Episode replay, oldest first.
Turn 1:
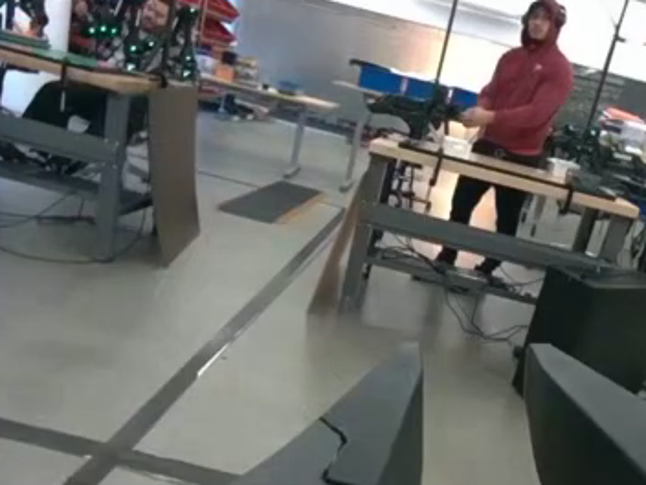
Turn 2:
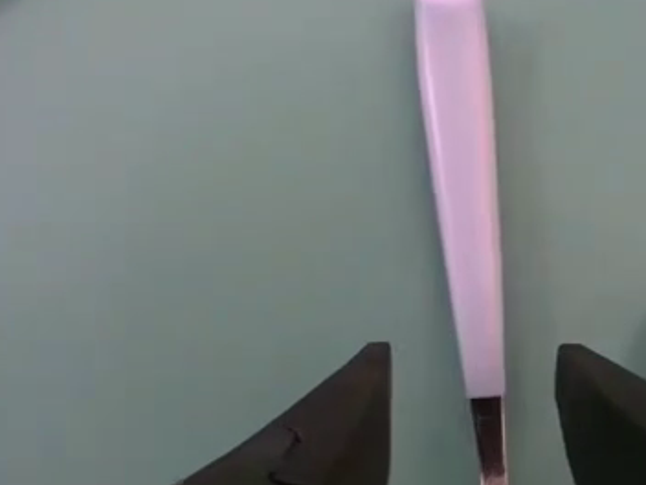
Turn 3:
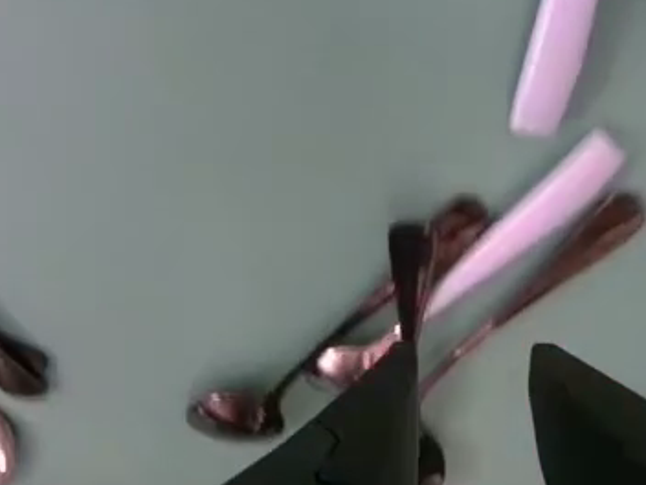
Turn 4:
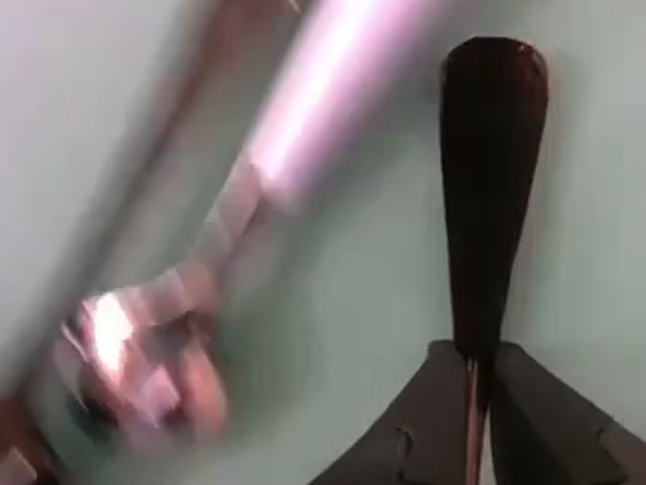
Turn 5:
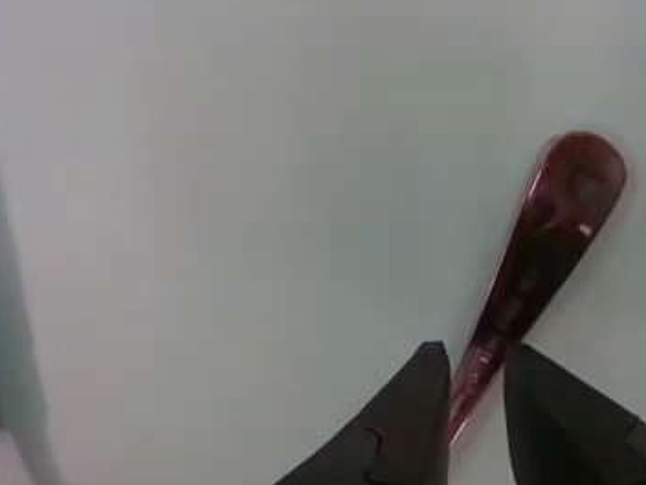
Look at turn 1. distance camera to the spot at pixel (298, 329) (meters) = 2.60
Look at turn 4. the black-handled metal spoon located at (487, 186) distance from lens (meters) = 0.09
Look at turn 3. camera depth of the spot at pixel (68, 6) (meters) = 0.17
